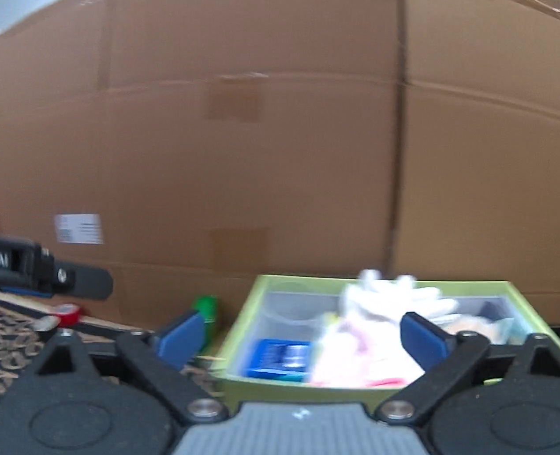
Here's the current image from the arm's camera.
quick check: the surface at (224,296) or the surface at (439,121) closer to cam?
Answer: the surface at (439,121)
quick check: the surface at (323,122) or the surface at (70,186) closer to cam?
Answer: the surface at (323,122)
Say the depth of the large cardboard box at (300,145). Give it in cm.
Answer: 37.4 cm
64 cm — is the surface at (358,133) closer than that to the camera? Return a boolean.
Answer: true
Depth estimate for the surface at (156,129), please. Give it in cm.
Answer: 38.9 cm
At what distance from the camera does the surface at (52,95) appear, in cm?
Answer: 39.4 cm
